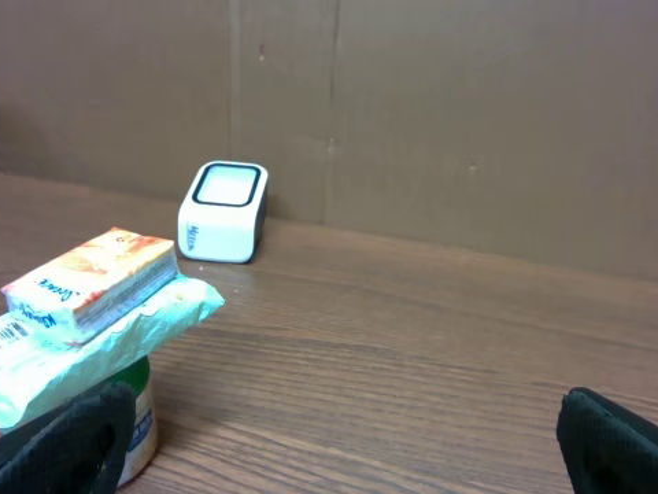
Report the depth difference of the point at (448, 106) with respect to the point at (595, 358). (Unit: cm)
The difference in camera distance, the point at (448, 106) minus the point at (595, 358), is 13.8 cm.
How far away does the point at (446, 365) sit from the point where this was shot (cm)?
The point at (446, 365) appears at a camera distance of 38.5 cm.
Find the distance between the point at (357, 59) and the camera. (Unit: cm)
The depth of the point at (357, 59) is 55.1 cm.
Work out how far the point at (487, 254) is from the camera's viewpoint. (Unit: cm)
Looking through the camera, the point at (487, 254) is about 59.1 cm away.
So how far away from us is the point at (405, 43) in this picture (cm)?
The point at (405, 43) lies at roughly 52.8 cm from the camera.
Where along the depth axis is the point at (388, 188), counting from the camera (cm)?
The point at (388, 188) is at a depth of 60.3 cm.
